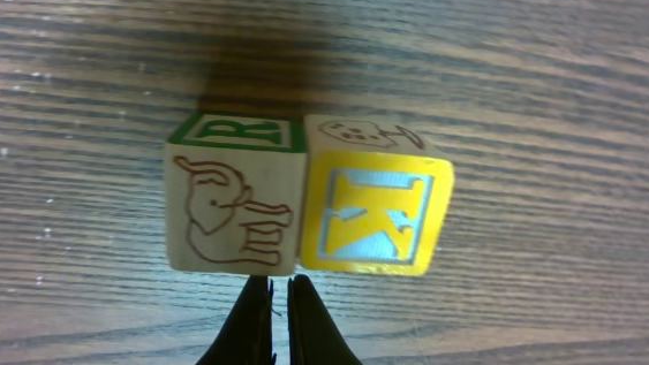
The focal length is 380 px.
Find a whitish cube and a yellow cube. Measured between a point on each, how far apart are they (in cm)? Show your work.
Whitish cube: at (235, 206), depth ≈ 7.9 cm
Yellow cube: at (378, 213), depth ≈ 8.0 cm
Offset across the image ≈ 3.0 cm
Depth offset = 8.0 - 7.9 = 0.1 cm
Distance = sqrt(offset across the image^2 + depth offset^2) = sqrt(3.0^2 + 0.1^2) = 3.0 cm
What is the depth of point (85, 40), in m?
0.096
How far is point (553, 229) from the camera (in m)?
0.118
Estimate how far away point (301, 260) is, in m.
0.084
